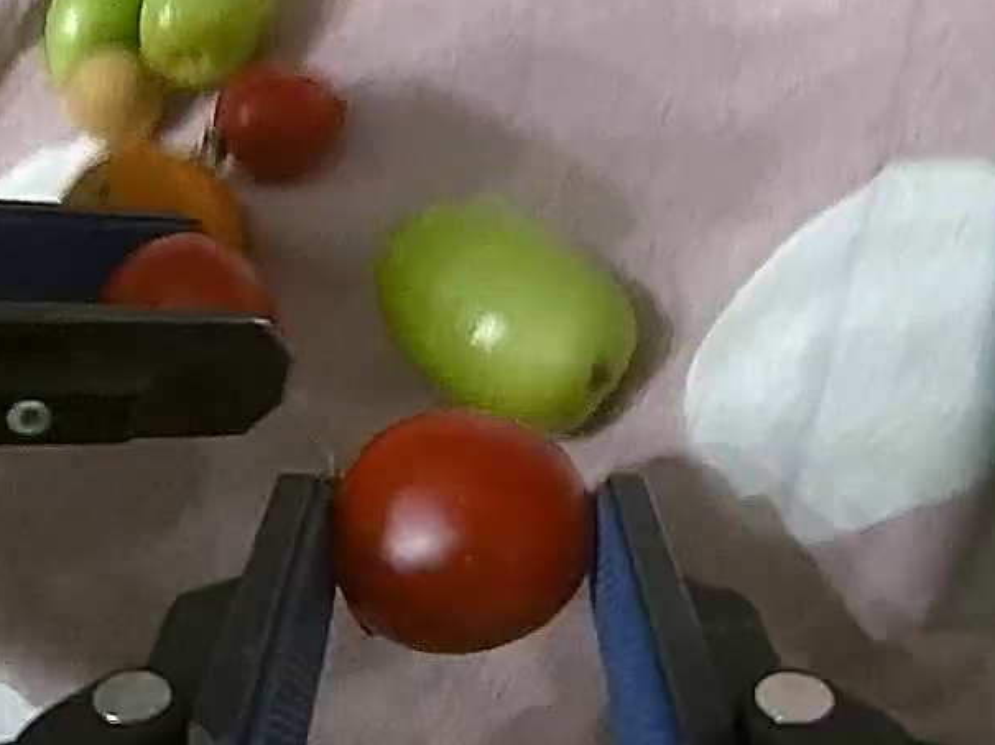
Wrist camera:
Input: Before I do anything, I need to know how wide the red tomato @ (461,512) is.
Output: ~3.0 centimeters
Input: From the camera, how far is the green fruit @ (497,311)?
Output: ~17.0 centimeters
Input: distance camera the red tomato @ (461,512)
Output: ~10.9 centimeters
